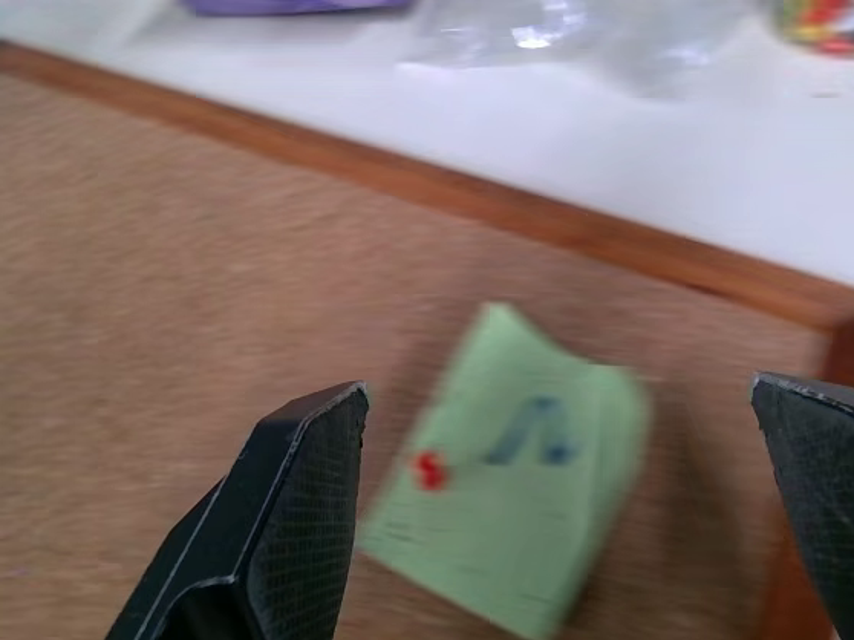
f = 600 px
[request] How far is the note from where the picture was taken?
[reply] 14.9 cm
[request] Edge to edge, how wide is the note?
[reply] 5.6 cm
